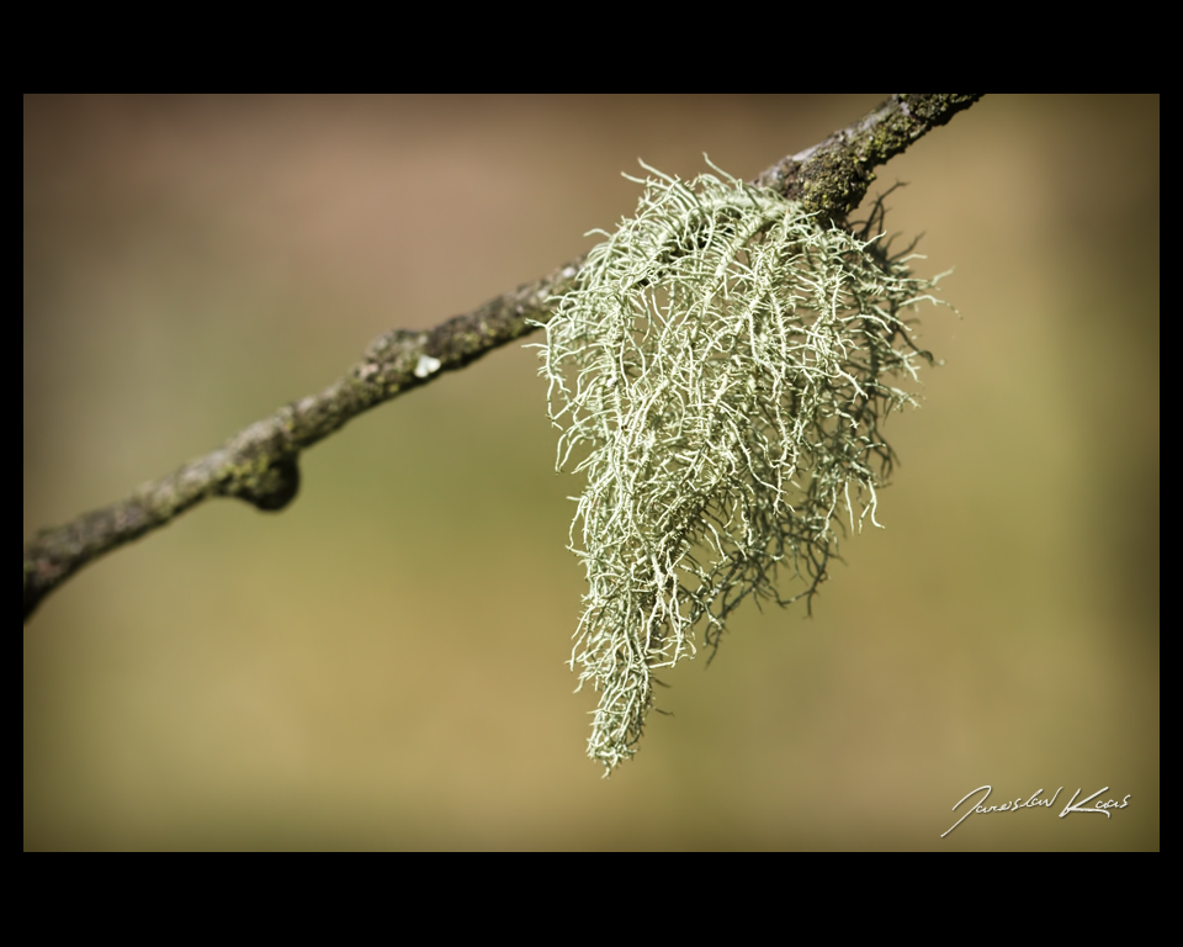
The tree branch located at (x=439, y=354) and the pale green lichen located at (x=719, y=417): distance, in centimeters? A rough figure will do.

4

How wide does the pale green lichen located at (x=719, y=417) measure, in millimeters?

36

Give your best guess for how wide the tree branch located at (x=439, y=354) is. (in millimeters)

5

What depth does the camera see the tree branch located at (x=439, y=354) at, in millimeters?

112

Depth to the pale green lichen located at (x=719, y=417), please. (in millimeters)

97

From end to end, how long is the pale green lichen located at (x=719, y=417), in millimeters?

60

